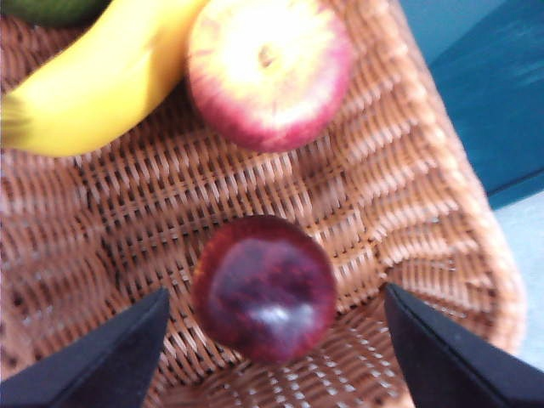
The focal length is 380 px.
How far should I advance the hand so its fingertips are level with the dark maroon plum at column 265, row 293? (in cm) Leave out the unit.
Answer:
1.7
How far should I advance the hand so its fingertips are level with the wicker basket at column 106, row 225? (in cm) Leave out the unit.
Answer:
7.2
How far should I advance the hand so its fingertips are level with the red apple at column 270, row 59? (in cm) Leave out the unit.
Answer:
5.2
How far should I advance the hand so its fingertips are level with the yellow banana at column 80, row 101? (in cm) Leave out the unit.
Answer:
4.5
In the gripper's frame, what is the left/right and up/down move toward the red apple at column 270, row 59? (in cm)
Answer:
left 0.4, up 7.1
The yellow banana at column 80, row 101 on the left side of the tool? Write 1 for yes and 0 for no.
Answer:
1
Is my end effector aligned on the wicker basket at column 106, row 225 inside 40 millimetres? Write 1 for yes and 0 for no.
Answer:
0
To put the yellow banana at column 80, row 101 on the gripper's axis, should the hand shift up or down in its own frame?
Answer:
up
